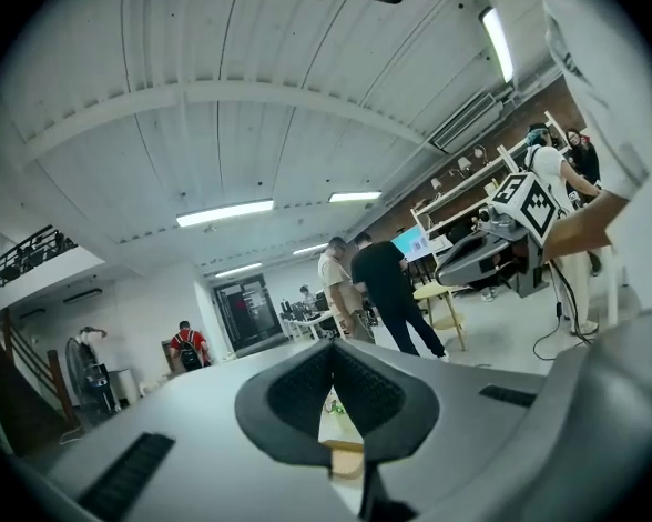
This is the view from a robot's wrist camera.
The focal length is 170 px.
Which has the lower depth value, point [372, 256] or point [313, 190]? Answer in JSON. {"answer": "point [372, 256]"}
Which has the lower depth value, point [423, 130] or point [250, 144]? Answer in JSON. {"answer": "point [250, 144]"}
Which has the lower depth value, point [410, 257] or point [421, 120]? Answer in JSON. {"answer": "point [421, 120]"}
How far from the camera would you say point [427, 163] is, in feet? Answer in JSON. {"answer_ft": 9.9}
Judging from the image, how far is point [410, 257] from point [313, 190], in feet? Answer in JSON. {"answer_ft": 9.0}
